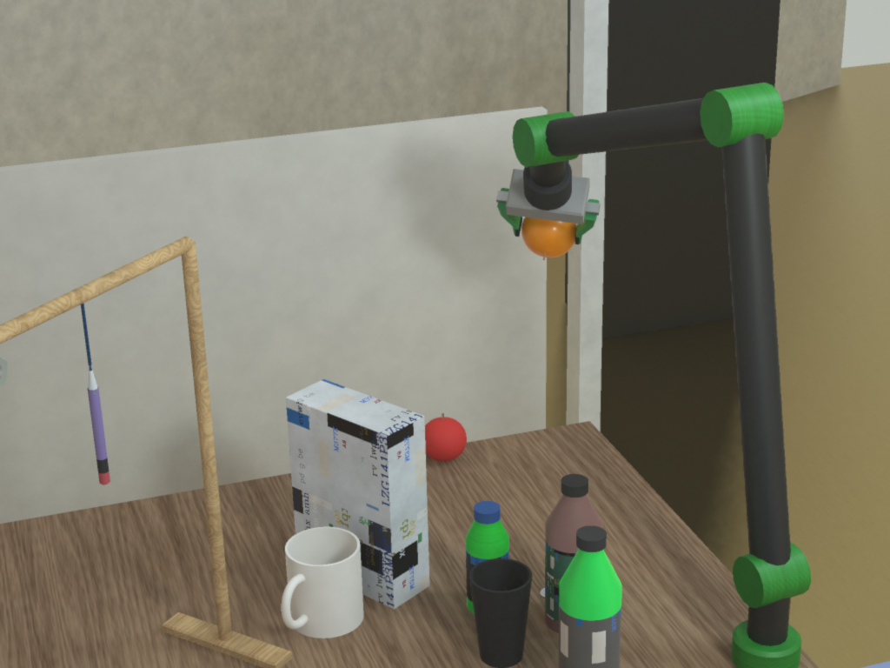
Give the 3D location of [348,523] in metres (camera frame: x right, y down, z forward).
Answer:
(-0.112, 0.219, 1.774)

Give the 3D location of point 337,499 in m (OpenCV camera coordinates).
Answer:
(-0.124, 0.192, 1.773)

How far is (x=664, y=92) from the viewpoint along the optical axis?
403.2cm

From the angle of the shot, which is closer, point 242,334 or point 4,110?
point 242,334

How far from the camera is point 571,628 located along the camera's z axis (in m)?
1.543

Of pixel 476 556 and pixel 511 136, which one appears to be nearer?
pixel 476 556

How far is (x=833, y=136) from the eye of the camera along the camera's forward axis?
6001mm

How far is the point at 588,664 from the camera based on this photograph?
155.2 centimetres

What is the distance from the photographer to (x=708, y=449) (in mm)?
3662

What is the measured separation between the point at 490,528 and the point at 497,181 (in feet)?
2.216

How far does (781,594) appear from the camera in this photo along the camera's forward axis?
62.90 inches

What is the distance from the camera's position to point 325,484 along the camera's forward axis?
177.9 centimetres

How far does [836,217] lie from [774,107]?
12.415 feet

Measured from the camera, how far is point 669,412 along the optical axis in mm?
3843

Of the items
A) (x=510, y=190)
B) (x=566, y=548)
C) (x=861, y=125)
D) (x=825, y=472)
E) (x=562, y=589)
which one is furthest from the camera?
(x=861, y=125)

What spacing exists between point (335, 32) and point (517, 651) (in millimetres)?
3456

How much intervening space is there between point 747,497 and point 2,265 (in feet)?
3.434
